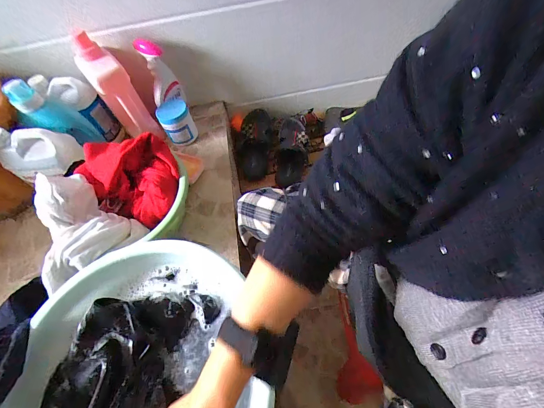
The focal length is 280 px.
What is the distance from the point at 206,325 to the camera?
475mm

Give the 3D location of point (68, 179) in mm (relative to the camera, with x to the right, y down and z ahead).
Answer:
(-471, -57, 639)

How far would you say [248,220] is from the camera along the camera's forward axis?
58.0 cm

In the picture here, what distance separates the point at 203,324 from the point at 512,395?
0.416m

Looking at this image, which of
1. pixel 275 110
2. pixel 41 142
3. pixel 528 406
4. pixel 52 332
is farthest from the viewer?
pixel 275 110

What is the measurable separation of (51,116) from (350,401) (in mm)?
1032

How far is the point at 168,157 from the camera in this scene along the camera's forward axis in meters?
0.639

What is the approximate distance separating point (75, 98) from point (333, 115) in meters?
0.805

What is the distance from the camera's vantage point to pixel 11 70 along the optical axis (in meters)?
0.795

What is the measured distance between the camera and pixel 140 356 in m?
0.436

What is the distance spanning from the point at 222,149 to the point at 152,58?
29.6 centimetres

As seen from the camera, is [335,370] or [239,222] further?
[335,370]

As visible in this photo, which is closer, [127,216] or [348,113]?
[127,216]

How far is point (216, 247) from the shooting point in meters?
0.666

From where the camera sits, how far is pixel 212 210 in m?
0.728

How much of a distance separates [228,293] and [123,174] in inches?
15.25

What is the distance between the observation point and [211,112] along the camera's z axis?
0.925 metres

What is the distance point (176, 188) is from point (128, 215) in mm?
132

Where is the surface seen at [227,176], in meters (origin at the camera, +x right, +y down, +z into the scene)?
(-0.131, -0.083, 0.821)

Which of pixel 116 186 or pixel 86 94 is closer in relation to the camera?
pixel 116 186

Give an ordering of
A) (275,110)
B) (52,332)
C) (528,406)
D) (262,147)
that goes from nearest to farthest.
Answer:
(528,406) → (52,332) → (262,147) → (275,110)

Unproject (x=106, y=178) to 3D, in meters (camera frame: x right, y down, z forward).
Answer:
(-0.378, -0.058, 0.631)

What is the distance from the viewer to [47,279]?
0.522 meters
